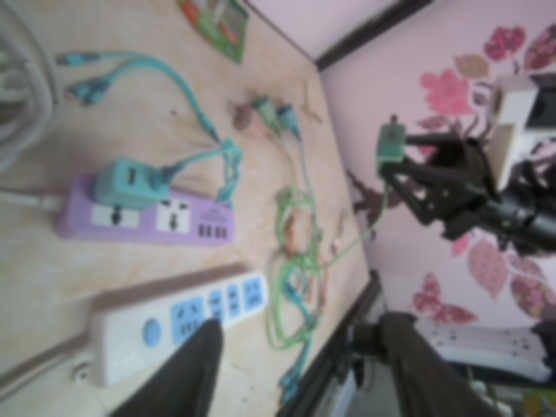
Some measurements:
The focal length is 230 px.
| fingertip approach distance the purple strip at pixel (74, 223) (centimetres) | 9.2 |
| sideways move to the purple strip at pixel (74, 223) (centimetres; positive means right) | -17.4 |
